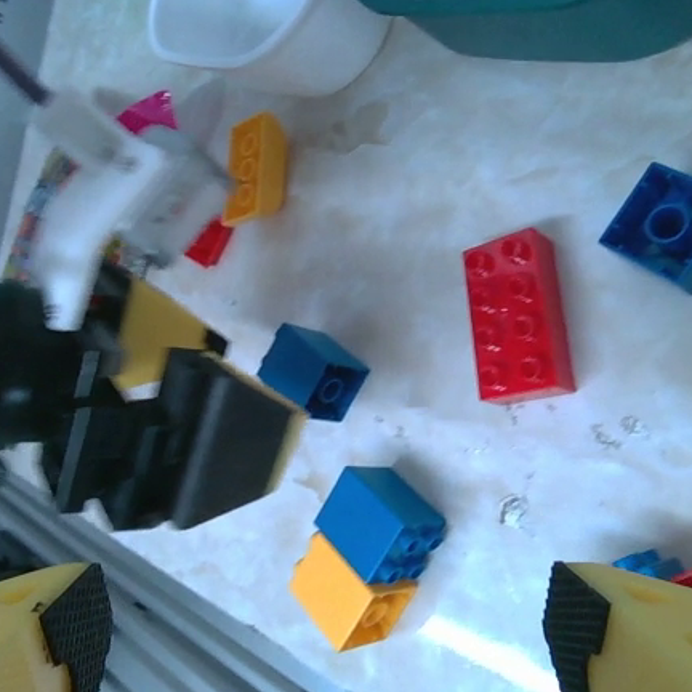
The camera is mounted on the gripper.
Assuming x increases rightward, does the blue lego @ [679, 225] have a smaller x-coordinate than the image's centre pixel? no
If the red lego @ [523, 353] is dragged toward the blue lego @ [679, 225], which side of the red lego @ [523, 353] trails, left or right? left
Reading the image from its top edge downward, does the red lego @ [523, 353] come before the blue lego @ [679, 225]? no
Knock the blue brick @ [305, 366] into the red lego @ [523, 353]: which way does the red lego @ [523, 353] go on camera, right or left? right
